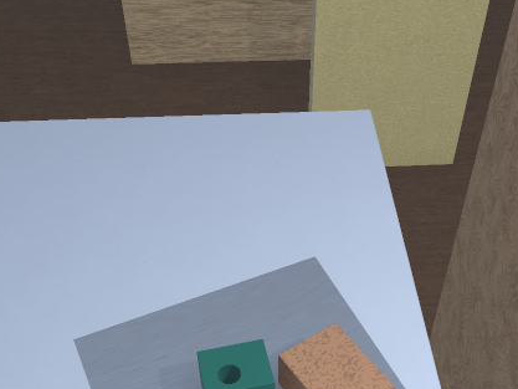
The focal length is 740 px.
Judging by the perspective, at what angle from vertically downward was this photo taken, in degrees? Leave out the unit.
48
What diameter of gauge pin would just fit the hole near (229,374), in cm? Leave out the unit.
2.9
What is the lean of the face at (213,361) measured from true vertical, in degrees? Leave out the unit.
90
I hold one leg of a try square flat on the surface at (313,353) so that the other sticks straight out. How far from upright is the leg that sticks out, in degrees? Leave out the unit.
0
